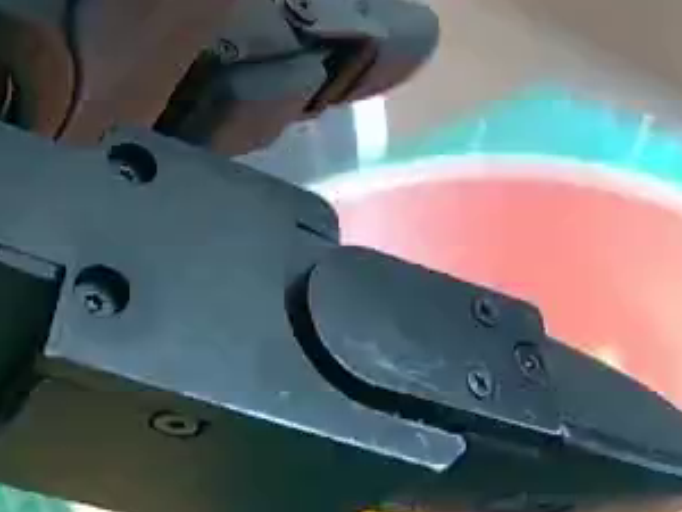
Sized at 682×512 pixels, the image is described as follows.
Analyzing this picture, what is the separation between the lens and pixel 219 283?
0.07 m

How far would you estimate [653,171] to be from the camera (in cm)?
47.6

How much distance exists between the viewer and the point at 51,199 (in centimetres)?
6.5

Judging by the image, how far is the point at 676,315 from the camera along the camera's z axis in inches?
11.39

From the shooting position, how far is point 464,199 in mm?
320

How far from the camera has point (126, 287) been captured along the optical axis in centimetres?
6.7

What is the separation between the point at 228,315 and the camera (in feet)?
0.23

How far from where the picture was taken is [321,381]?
7.3cm

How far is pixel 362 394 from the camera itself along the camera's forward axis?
0.242 ft
